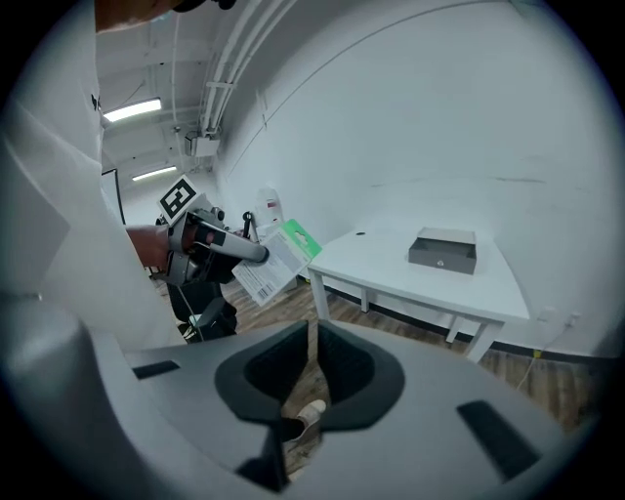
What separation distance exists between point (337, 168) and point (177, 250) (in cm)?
108.6

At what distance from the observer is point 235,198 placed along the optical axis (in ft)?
9.459

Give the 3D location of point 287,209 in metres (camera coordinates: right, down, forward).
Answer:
(-0.288, -0.447, 1.648)

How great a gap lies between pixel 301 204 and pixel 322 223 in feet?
1.042

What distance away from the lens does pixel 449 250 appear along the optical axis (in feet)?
1.283

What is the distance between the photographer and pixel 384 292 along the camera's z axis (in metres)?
0.411

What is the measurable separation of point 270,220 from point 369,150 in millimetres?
1321

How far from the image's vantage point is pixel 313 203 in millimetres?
1305

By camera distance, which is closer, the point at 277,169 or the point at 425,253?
the point at 425,253

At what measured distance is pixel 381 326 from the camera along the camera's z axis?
1.025 m

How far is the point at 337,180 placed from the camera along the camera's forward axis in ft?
3.403

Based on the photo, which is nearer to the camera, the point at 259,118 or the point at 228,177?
the point at 259,118

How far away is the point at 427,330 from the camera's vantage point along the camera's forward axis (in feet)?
2.786

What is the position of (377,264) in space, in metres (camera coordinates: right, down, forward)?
(0.243, 0.059, 0.530)

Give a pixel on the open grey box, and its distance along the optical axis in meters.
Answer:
[442,251], 0.394 meters

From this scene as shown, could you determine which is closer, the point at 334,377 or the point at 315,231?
the point at 334,377

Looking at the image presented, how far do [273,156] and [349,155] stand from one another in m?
0.997

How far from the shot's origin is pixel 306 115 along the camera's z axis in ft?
3.251
